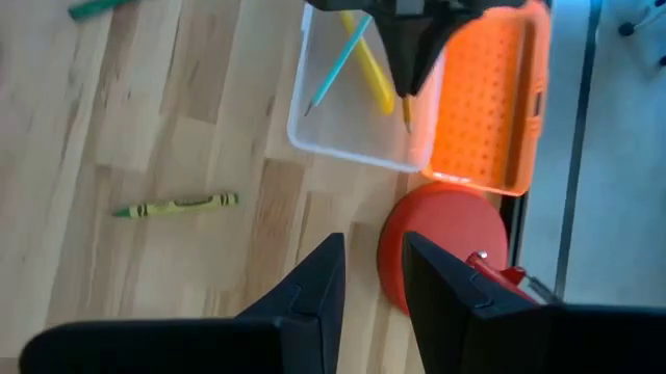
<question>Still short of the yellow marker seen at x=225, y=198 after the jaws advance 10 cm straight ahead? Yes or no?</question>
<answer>yes</answer>
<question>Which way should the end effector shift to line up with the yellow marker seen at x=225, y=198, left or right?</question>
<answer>left</answer>
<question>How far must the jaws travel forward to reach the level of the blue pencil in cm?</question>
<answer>around 25.7 cm</answer>
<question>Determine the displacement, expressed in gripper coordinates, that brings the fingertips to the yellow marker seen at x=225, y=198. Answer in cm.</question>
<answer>left: 10.6 cm, down: 4.9 cm, forward: 16.3 cm</answer>
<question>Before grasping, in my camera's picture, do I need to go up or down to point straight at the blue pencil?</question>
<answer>up</answer>
